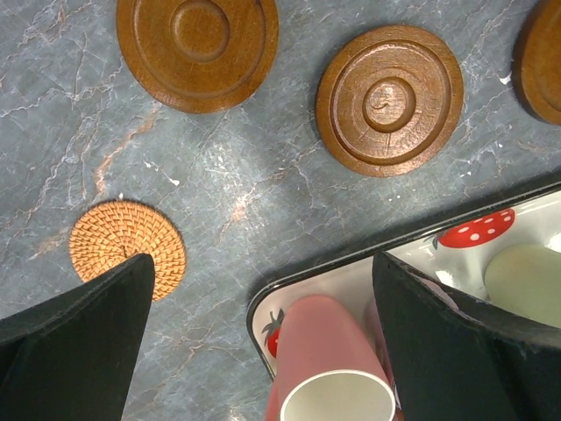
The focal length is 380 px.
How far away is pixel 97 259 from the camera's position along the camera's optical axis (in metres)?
0.316

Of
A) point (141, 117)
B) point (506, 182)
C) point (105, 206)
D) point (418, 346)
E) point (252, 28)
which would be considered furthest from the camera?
point (506, 182)

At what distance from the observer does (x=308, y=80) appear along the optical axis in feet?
0.922

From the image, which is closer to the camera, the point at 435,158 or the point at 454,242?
the point at 435,158

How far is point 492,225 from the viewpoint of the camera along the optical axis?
335mm

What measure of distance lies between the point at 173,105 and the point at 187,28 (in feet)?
0.172

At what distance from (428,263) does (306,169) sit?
0.144 metres

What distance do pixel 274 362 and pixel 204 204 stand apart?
168 mm

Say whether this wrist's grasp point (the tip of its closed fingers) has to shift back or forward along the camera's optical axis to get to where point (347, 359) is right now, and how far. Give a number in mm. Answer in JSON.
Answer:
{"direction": "forward", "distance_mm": 111}

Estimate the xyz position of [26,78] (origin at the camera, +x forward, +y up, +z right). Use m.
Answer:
(0.264, 0.095, -0.183)

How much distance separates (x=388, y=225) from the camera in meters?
0.333

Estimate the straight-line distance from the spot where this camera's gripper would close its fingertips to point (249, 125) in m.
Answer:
0.165

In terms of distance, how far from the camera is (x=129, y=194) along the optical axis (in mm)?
302

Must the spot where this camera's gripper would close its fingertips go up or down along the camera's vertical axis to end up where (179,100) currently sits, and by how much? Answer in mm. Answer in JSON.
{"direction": "up", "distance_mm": 98}

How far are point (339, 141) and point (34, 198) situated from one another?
24.8cm

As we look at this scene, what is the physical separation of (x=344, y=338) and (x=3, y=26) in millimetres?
326

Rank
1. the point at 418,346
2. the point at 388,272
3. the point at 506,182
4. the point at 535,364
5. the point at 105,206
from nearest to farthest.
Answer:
1. the point at 535,364
2. the point at 418,346
3. the point at 388,272
4. the point at 105,206
5. the point at 506,182

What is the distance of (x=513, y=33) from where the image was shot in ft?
0.922

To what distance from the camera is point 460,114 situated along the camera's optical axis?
28.9 cm

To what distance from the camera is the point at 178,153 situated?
29.4cm

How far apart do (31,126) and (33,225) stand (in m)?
0.083

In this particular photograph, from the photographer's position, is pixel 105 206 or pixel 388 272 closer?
pixel 388 272

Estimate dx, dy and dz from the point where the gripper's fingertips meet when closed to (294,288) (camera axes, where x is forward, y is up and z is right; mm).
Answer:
(190, -50, 19)

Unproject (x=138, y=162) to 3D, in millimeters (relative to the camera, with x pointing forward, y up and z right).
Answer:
(294, 38, -112)

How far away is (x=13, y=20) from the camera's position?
24.9cm

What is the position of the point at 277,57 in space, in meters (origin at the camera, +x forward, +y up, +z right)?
(0.274, 0.110, -0.003)

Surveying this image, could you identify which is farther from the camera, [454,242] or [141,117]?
[454,242]
